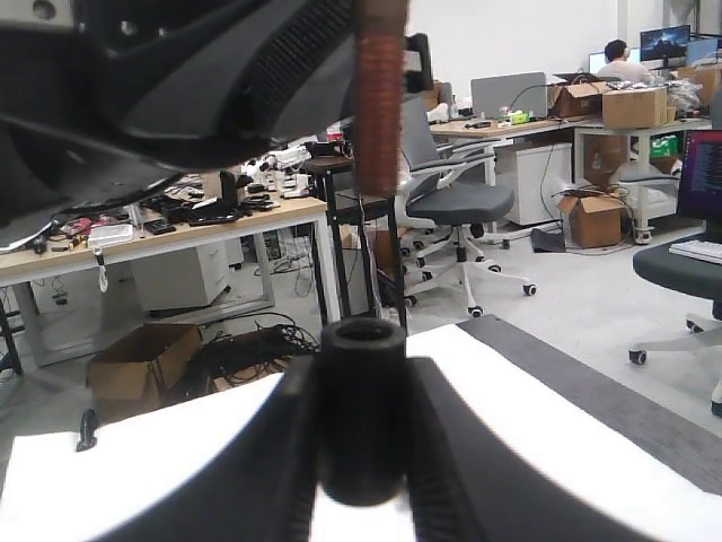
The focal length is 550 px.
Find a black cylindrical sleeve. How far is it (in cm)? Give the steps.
Position in the image: (362, 422)
Endpoints: (361, 317), (366, 506)
Size in the image = √((366 - 361)² + (506 - 317)²) = 189 px
True size ≈ 3.6 cm
Distance = focal length × true size / size in the image = 550 × 3.6 / 189 = 10.5 cm
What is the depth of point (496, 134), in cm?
329.7
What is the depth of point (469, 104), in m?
4.132
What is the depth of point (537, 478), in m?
0.074
